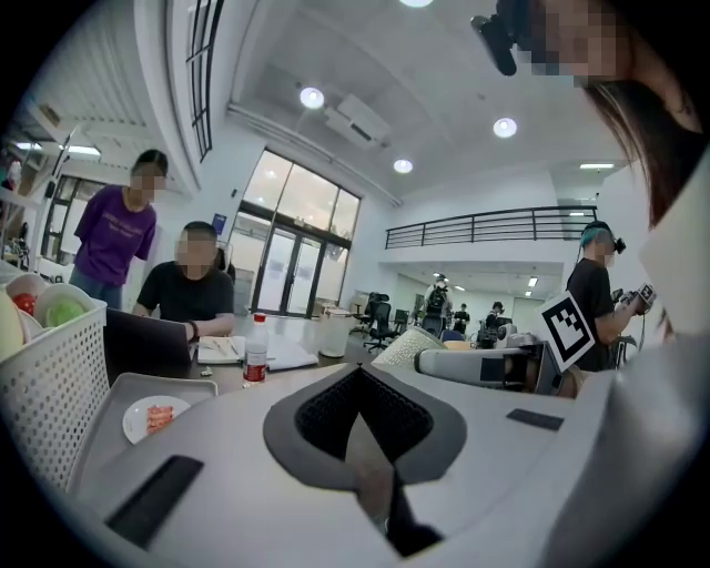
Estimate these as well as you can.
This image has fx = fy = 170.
The nearer to the camera, of pixel (232, 166) and pixel (458, 242), is pixel (232, 166).
The nearer to the camera, of pixel (462, 250) and pixel (458, 285), is pixel (462, 250).
A straight line from pixel (462, 250) to pixel (294, 150) would be five hundred seventeen centimetres long.
Along the camera's viewing axis, pixel (476, 172) is three hundred sixty-seven centimetres out.
The camera's distance to pixel (474, 206) comes out to three hundred sixty-eight centimetres.
